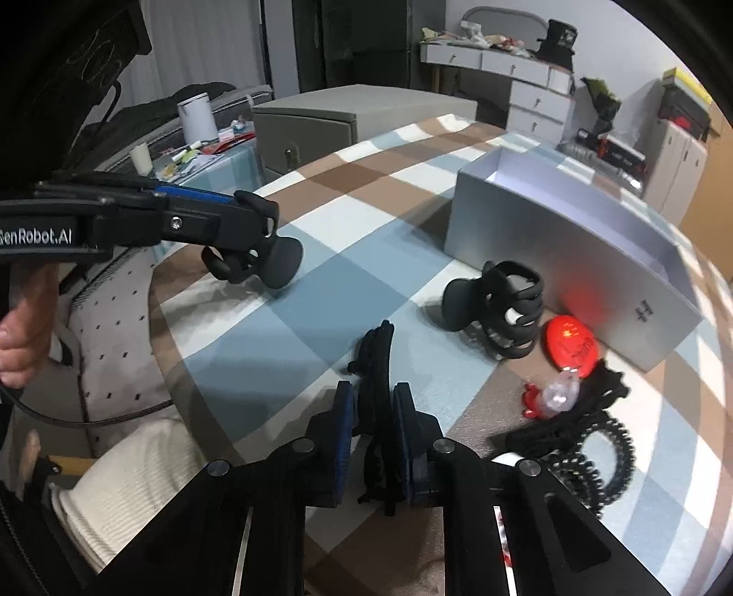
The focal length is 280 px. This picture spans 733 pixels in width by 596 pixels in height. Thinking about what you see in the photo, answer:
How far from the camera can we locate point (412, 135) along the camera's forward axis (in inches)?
14.49

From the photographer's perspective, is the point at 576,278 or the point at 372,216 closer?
the point at 576,278

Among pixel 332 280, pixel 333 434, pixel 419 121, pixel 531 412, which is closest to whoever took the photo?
pixel 333 434

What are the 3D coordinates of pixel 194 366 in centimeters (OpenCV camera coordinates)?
(-10.0, 2.7, 13.3)

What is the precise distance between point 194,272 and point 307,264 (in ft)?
0.305

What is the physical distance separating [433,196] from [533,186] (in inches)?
3.64

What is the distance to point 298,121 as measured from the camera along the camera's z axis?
41.7 cm

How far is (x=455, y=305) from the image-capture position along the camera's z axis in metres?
0.138

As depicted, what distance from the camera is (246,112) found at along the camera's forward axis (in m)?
1.139

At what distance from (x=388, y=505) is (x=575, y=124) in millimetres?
2108

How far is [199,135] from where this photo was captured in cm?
75.3

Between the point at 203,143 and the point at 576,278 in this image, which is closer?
the point at 576,278

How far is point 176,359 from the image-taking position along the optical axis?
0.135m

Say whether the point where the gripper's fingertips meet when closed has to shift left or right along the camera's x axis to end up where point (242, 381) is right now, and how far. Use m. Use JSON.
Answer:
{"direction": "left", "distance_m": 0.068}

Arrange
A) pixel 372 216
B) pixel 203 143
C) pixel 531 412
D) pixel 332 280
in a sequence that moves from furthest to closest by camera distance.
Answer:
pixel 203 143 > pixel 372 216 > pixel 332 280 > pixel 531 412

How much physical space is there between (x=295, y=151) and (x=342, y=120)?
0.180 metres

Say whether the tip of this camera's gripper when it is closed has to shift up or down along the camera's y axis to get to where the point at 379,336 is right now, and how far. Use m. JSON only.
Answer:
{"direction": "up", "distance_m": 0.027}

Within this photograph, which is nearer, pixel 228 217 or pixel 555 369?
pixel 228 217

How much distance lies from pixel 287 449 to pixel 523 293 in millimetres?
110

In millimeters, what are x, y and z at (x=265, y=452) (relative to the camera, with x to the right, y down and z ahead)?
(-48, 60, 108)

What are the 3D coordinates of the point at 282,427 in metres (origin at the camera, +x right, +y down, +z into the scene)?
(-0.041, 0.049, 0.116)

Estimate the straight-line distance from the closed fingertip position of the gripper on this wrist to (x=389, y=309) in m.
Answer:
0.050

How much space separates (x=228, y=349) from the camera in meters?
0.141

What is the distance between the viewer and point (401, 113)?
1.195 feet

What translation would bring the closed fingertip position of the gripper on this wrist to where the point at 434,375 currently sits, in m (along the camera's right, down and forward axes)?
(0.028, -0.008, 0.003)

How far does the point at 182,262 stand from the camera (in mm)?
190

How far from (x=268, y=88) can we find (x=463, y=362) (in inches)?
71.68
